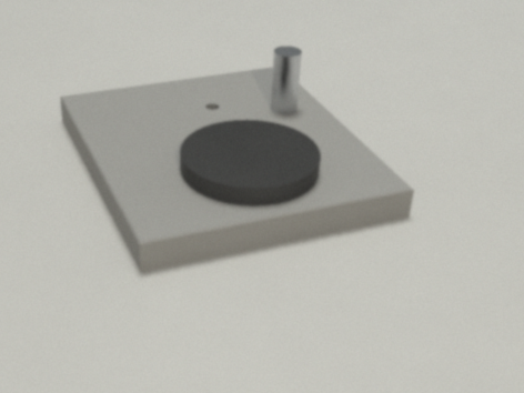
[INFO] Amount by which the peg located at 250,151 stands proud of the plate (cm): 0.6
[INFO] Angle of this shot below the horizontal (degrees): 32
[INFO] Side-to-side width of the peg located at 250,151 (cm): 4.2
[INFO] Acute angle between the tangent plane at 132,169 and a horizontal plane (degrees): 0
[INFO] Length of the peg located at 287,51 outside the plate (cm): 2.1
